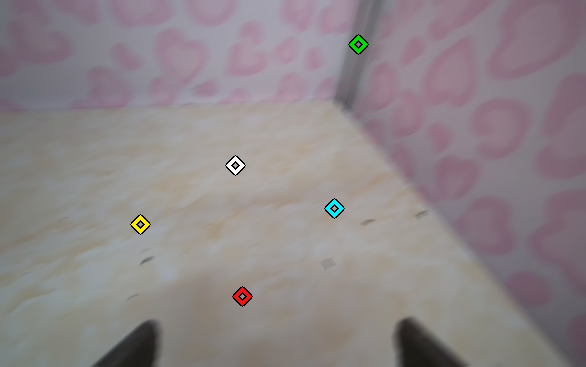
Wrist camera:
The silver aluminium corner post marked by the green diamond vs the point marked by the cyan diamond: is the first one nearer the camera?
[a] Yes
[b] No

b

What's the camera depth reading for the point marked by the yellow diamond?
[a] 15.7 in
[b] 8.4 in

b

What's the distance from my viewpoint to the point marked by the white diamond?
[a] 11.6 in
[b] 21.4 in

a

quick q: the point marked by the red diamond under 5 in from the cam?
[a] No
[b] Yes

a

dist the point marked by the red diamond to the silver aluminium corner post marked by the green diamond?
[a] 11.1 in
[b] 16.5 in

b

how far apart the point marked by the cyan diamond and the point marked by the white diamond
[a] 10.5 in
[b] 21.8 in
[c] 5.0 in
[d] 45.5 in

c

